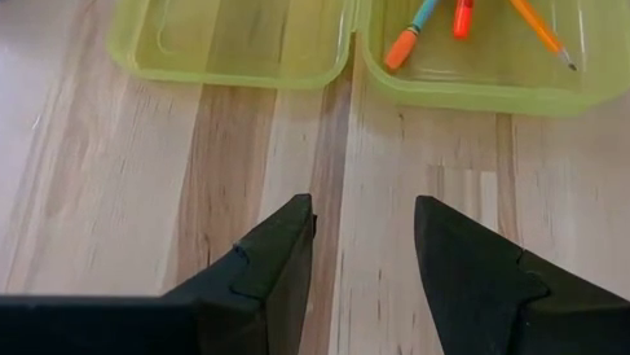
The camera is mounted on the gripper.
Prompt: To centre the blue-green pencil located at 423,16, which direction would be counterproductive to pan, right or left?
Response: Left

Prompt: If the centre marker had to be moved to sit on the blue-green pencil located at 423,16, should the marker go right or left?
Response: Right

